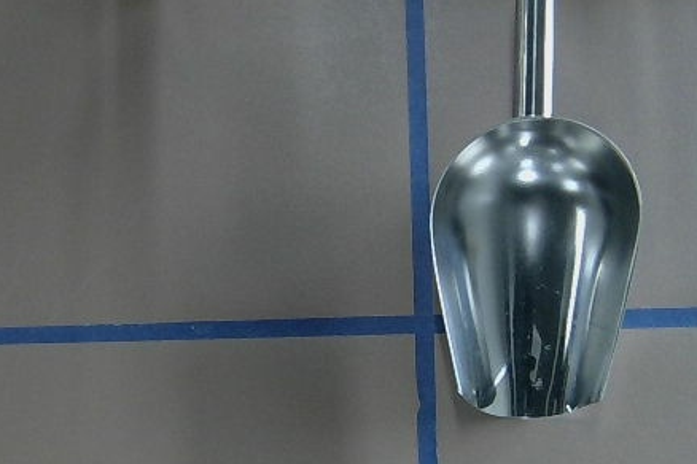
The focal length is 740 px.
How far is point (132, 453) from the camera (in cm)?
40.8
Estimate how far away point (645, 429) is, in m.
0.372
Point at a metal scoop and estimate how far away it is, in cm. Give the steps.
Location: (535, 285)
Opposite edges: (446, 169), (632, 169)
Apparent size = 632 - 446 = 186 px
Real size ≈ 8.5 cm
Distance from the camera = focal length · real size / apparent size = 740 · 8.5 / 186 = 33.8 cm
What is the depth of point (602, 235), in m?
0.349
